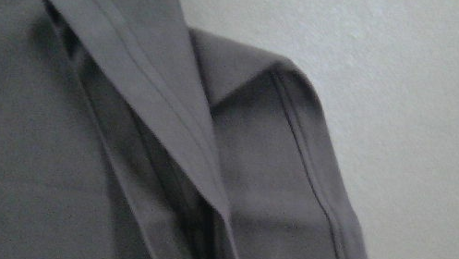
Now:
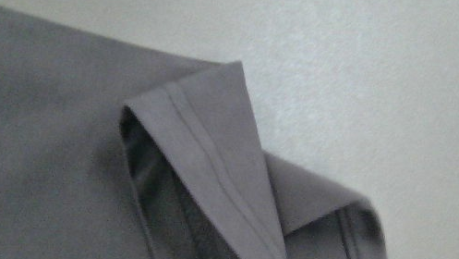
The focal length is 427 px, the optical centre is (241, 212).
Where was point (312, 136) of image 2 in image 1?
out of view
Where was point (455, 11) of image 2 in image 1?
out of view
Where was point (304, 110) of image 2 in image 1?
out of view
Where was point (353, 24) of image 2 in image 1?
out of view
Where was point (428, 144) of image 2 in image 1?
out of view
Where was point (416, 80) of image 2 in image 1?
out of view
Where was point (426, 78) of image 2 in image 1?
out of view
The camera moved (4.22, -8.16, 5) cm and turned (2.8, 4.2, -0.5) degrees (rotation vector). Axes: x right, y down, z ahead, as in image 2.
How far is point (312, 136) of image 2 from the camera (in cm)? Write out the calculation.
Same point in image 1: out of view, so can't triangulate
Depth ≈ 18.4 cm
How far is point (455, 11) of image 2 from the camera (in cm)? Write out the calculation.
Same point in image 1: out of view, so can't triangulate
Depth ≈ 21.7 cm
